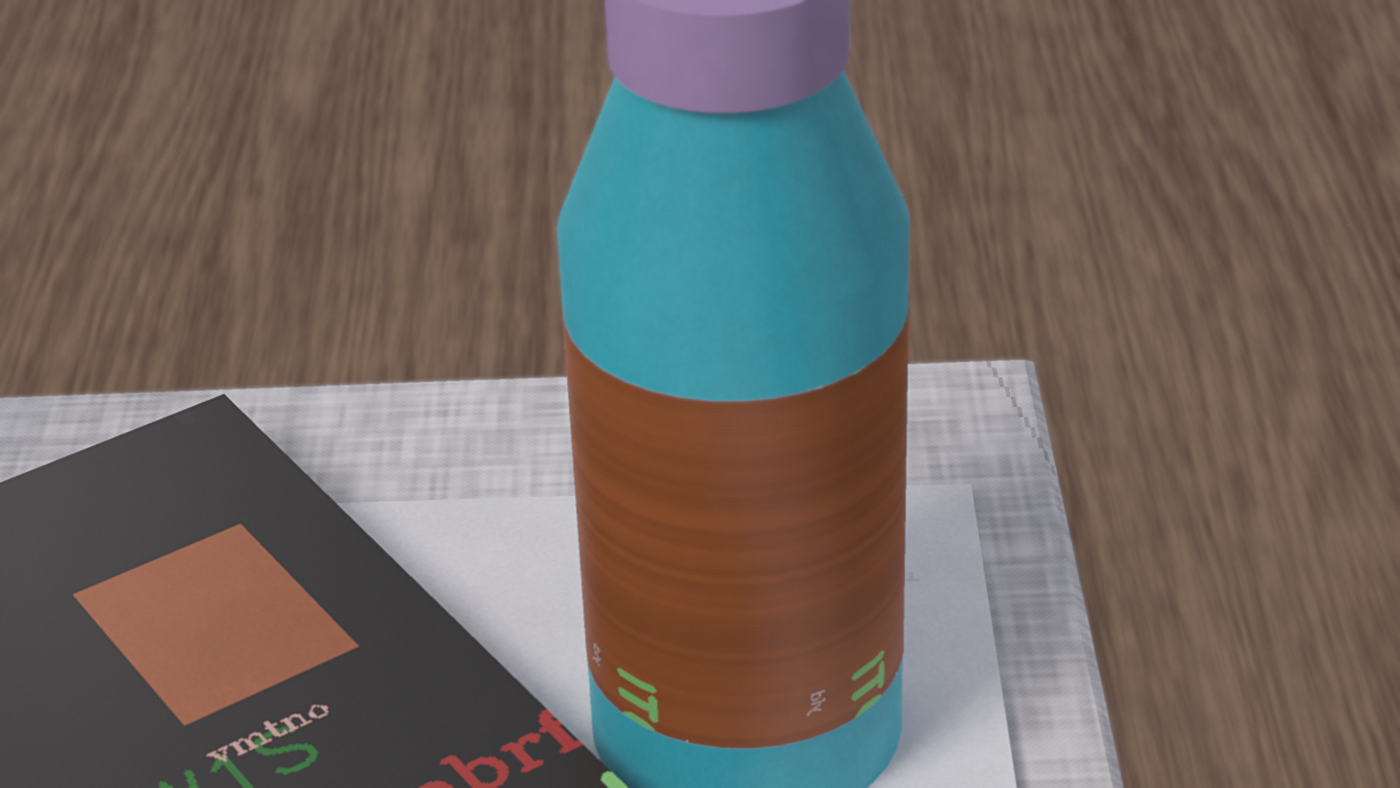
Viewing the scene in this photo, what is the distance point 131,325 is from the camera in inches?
74.64

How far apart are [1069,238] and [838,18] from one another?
163.2 cm

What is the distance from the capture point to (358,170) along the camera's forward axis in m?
2.06

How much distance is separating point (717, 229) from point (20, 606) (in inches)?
5.47

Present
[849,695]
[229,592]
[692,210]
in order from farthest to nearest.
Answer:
[229,592], [849,695], [692,210]

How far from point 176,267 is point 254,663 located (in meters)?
1.58

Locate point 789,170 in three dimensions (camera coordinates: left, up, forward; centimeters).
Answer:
(-1.1, 2.7, 34.1)

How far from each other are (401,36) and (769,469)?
190.9cm

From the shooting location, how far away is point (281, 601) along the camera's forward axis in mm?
417

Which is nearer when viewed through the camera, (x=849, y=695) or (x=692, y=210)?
(x=692, y=210)

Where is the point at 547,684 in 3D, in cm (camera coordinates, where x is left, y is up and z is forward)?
(2.3, -4.3, 41.9)

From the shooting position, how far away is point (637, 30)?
33.4 centimetres

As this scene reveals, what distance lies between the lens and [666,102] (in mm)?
337

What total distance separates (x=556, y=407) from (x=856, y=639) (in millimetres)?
116

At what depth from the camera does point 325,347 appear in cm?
186.7

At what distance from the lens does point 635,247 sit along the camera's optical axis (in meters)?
0.34

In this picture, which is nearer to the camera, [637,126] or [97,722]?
[637,126]

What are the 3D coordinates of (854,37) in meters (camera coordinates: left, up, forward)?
(-0.122, 0.280, 2.202)

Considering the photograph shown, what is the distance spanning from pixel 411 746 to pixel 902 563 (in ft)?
0.24

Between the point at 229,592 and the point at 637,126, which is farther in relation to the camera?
the point at 229,592

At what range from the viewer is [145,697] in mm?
400

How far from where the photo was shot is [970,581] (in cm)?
43.6

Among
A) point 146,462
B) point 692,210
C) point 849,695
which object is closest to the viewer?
point 692,210
